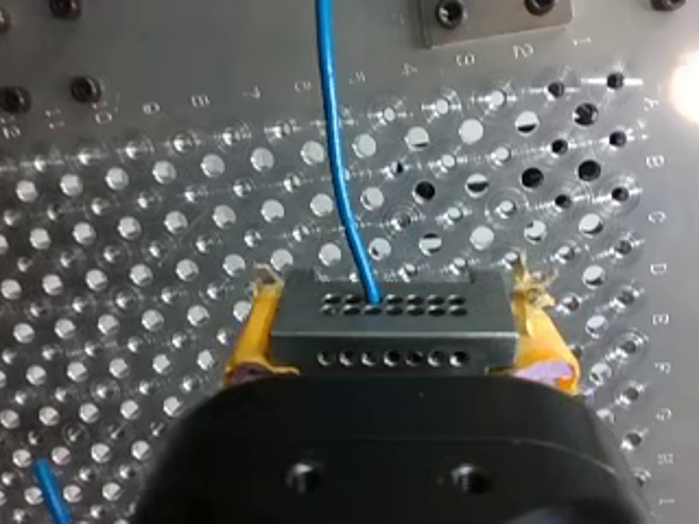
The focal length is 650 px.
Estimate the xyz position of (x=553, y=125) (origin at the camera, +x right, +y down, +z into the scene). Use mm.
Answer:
(73, -49, 230)

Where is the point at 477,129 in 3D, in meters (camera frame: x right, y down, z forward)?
(0.046, -0.048, 0.236)

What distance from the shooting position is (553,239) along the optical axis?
240 mm

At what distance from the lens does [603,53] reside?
221mm

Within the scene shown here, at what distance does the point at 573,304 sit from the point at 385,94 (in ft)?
0.35

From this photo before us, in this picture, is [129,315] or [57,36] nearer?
[57,36]

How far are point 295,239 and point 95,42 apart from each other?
4.13 inches

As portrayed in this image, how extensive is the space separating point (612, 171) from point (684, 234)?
0.04m

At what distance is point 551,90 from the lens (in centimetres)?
22.8

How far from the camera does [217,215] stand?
0.26 metres

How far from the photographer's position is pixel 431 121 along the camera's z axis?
23.8 cm

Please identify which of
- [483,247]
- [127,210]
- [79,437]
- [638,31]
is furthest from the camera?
[79,437]

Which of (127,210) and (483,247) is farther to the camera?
(127,210)

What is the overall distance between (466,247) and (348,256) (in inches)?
1.82

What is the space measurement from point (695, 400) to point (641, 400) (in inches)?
0.80

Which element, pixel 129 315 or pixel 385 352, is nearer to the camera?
pixel 385 352

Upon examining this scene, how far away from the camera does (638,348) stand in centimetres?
24.6

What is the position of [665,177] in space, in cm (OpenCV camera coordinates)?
(11.3, -3.0, 22.8)

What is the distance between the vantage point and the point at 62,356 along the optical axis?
0.959 feet

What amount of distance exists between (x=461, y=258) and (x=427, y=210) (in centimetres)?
2.3

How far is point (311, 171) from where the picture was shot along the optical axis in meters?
0.25

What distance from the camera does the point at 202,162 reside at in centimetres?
25.9

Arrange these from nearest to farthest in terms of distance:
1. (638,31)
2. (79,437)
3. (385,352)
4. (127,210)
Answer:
1. (385,352)
2. (638,31)
3. (127,210)
4. (79,437)
